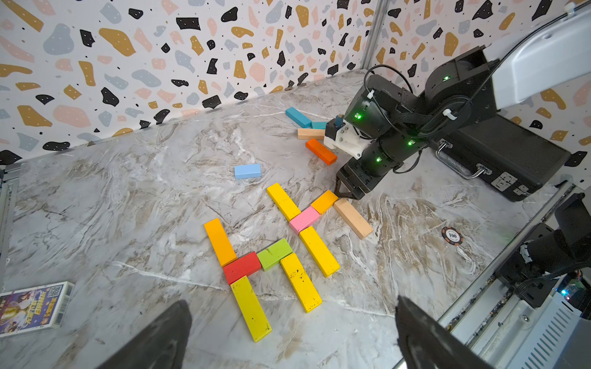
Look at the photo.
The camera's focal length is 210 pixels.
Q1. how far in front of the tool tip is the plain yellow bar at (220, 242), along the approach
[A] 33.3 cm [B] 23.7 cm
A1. [B]

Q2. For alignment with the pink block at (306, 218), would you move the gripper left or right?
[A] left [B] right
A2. [B]

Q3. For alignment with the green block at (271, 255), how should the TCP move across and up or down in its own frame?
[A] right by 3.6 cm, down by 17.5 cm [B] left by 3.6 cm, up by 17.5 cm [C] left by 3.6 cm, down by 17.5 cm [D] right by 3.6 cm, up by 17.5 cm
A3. [C]

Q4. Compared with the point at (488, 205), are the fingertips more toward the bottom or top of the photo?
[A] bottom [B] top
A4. [A]

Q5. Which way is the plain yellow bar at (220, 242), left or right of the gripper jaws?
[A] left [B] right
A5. [A]

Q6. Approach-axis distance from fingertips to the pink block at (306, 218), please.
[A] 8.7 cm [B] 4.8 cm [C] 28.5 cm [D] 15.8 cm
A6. [C]

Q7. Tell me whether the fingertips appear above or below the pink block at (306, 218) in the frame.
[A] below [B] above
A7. [A]

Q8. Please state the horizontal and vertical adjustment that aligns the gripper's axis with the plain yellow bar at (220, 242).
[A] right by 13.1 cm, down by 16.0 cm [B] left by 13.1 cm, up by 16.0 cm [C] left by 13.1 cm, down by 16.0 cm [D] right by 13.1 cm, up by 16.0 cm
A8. [C]

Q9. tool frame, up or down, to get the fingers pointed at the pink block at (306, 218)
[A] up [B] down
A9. [B]

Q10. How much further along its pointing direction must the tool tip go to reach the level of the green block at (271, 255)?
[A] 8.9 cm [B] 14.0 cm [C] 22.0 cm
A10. [C]

